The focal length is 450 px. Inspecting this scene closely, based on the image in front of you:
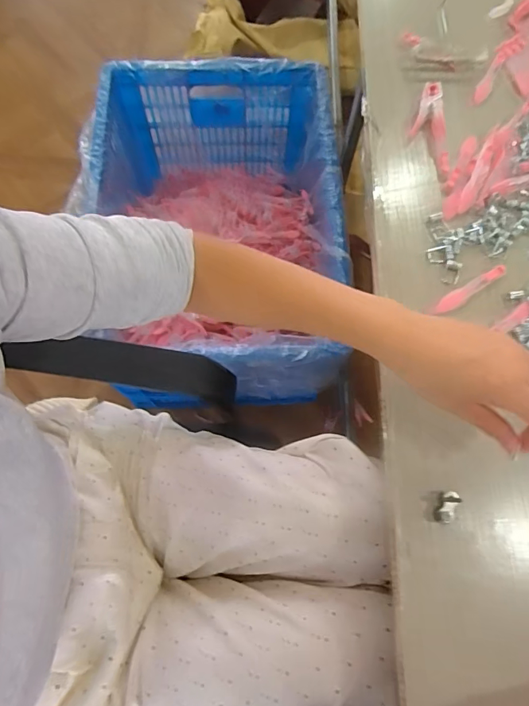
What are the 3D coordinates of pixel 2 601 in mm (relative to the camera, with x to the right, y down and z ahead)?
(-148, 140, 254)

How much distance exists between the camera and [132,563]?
452mm

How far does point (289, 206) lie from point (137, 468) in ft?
2.56

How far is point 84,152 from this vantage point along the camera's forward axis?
88.2 cm

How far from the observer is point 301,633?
0.37 metres

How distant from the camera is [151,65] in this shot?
972mm

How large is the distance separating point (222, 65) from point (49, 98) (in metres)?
0.88

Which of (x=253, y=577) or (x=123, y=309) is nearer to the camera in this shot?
(x=123, y=309)

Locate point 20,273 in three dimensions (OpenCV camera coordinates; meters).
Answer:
(-0.135, -0.044, 0.250)

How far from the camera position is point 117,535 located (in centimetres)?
42.5

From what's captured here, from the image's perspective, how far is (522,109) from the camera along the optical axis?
0.48 m

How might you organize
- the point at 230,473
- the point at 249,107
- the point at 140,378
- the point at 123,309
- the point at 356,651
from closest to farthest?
the point at 123,309
the point at 356,651
the point at 230,473
the point at 140,378
the point at 249,107

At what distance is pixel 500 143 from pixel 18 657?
58.0 cm

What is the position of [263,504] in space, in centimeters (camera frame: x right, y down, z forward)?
(-0.1, 14.1, 41.9)

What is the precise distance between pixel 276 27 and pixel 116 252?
1.39 metres

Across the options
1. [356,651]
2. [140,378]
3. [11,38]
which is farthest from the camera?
[11,38]

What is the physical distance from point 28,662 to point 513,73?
0.69m

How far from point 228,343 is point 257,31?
1.08 meters

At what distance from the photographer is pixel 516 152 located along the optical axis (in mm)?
456

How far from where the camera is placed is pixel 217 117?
109.2 cm

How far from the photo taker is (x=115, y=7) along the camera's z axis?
161.1 cm

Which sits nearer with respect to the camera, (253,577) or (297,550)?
(297,550)

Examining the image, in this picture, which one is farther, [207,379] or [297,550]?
[207,379]
